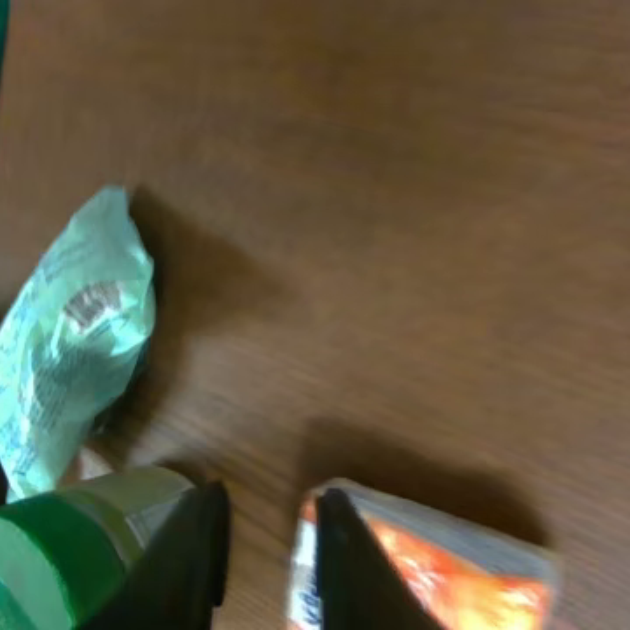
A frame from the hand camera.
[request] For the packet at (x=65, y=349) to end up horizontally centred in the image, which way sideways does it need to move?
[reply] right
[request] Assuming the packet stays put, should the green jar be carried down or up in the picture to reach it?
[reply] up
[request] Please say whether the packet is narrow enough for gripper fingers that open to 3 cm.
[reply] no
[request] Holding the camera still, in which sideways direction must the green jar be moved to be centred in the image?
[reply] right
